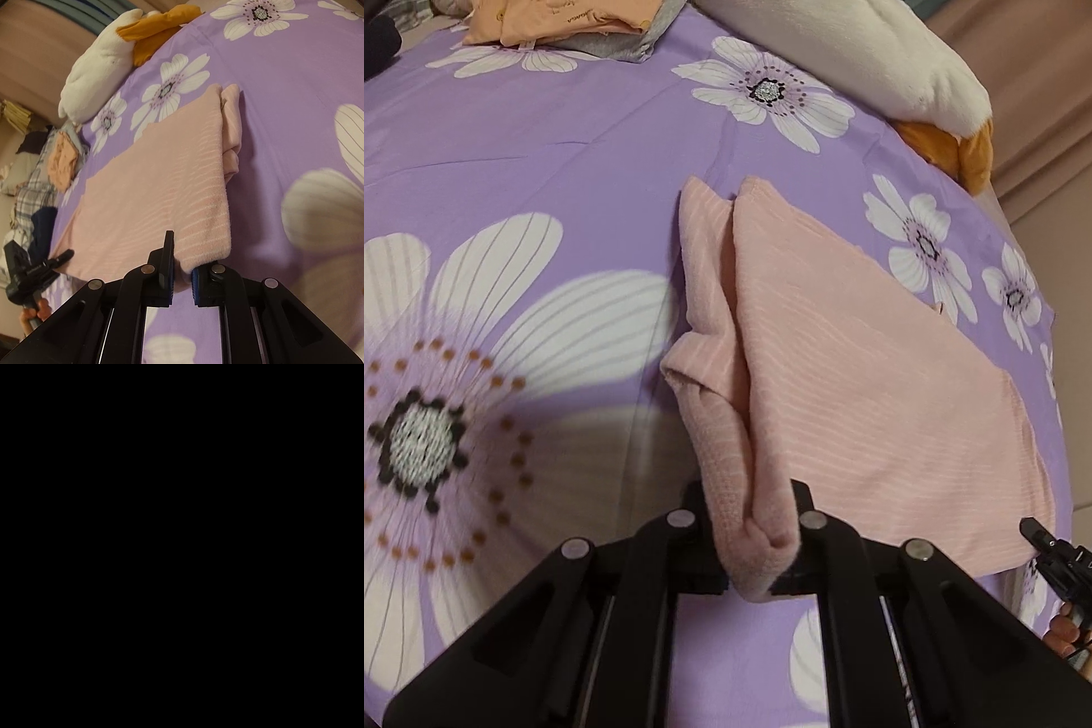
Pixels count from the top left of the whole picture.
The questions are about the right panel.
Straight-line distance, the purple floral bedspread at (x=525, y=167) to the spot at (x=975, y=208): 62 centimeters.
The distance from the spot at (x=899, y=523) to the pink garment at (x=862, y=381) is 9 centimeters.
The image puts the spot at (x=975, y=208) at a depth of 43 centimeters.
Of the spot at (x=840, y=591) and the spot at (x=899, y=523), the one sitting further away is the spot at (x=899, y=523).
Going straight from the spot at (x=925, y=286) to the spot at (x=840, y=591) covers 36 centimeters.
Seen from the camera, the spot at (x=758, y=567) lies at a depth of 7 centimeters.
